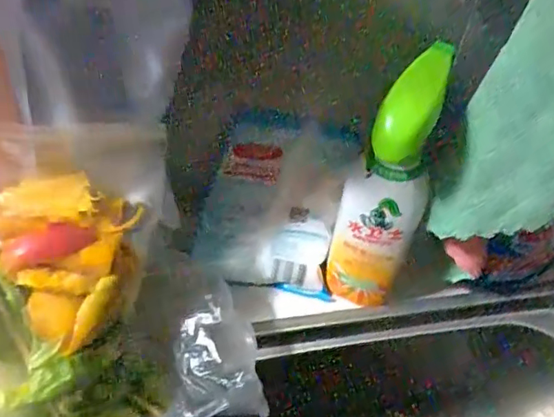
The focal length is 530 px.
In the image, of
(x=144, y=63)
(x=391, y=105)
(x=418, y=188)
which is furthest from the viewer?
(x=418, y=188)

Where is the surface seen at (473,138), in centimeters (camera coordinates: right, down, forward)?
(13.6, -4.9, 36.5)

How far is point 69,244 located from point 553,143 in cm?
33.7

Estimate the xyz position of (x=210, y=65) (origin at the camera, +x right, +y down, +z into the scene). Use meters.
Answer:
(-0.039, -0.084, 0.310)

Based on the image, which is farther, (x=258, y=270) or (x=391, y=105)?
(x=258, y=270)

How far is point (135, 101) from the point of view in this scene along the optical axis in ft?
1.108

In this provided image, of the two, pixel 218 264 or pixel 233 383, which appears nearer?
pixel 233 383

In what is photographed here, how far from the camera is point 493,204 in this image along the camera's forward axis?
37.7 centimetres

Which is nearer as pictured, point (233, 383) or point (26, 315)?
point (26, 315)

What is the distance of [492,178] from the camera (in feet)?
1.225

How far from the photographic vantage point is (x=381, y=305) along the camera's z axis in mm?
489

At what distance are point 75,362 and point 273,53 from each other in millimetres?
243

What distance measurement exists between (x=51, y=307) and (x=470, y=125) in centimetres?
31.0

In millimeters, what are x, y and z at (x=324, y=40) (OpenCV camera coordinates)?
(31, -110, 345)

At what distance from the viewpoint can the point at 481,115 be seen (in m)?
0.359

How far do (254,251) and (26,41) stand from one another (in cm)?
26.6

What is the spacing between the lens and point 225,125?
0.400 metres

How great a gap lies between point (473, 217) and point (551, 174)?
0.059 meters

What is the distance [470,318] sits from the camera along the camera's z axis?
1.629 ft

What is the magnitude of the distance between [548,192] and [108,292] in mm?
315

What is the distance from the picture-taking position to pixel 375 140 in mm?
345

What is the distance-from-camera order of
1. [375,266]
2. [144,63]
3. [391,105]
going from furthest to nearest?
[375,266] > [391,105] > [144,63]

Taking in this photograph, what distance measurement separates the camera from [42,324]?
0.351m
